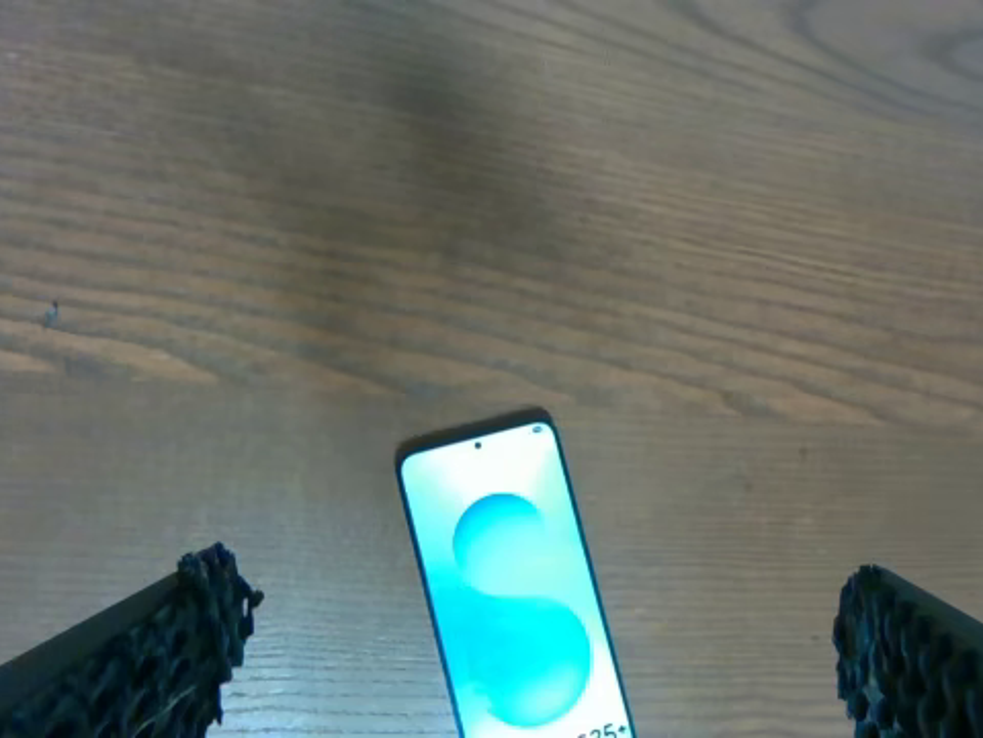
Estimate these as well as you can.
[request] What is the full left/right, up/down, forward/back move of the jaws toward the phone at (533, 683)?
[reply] 3 mm to the left, 178 mm down, 129 mm forward
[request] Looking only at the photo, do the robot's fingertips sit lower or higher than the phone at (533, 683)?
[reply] higher
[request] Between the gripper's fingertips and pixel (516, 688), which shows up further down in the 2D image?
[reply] pixel (516, 688)
